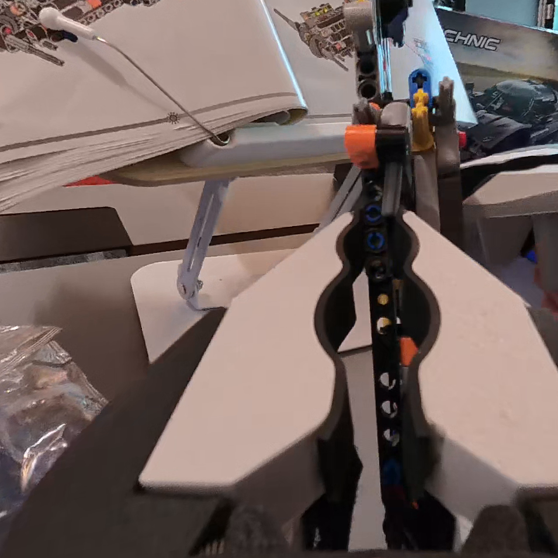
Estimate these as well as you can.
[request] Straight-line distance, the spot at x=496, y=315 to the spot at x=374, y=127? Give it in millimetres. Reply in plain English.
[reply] 66 mm
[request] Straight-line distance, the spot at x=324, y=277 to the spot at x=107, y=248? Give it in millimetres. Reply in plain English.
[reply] 440 mm
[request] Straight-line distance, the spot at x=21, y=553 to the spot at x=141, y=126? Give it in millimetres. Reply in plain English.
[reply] 226 mm
